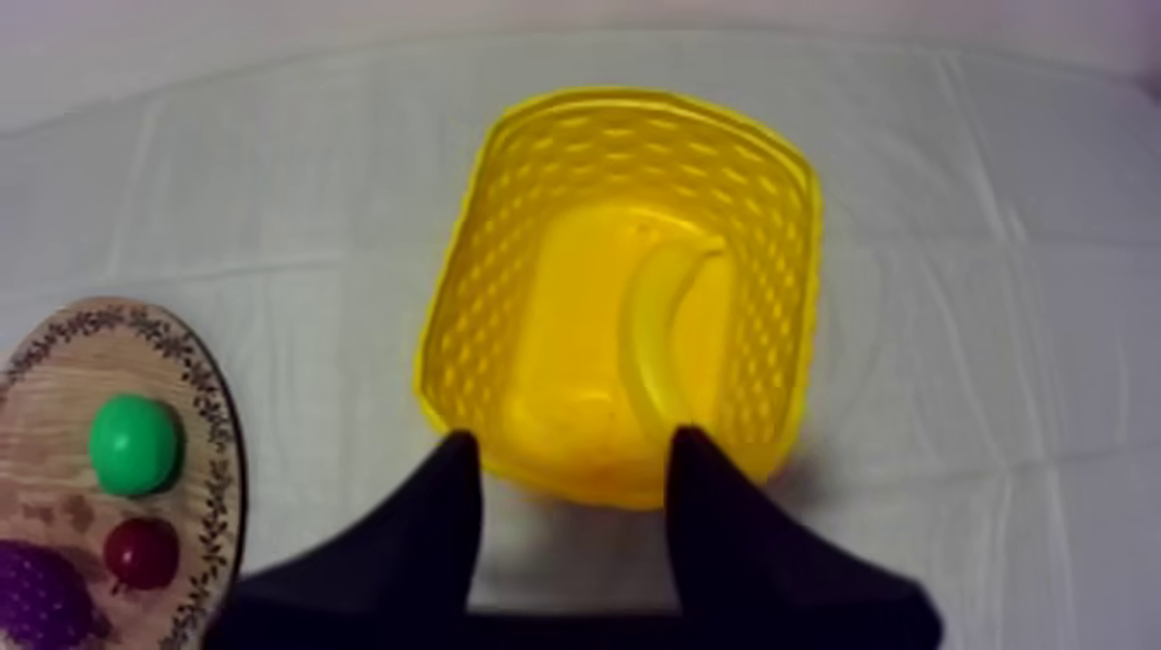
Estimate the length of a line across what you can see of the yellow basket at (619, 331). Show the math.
Real size ≈ 22.8 cm
Edge pixels: (579, 499), (685, 99)
Size in the image = √((685 − 579)² + (499 − 99)²) = 414 px
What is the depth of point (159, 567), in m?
0.34
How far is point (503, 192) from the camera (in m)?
0.37
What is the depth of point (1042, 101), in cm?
48.7
